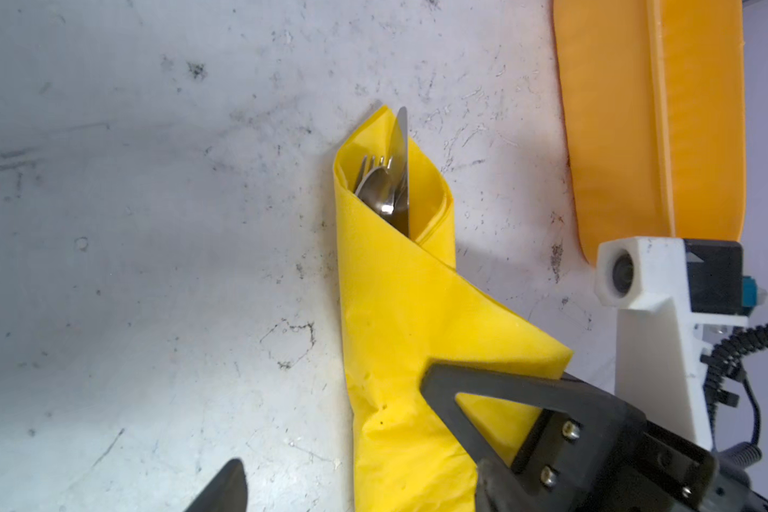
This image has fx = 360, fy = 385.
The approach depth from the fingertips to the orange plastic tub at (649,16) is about 7 inches.
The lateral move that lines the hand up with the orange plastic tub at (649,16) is 6 inches right.
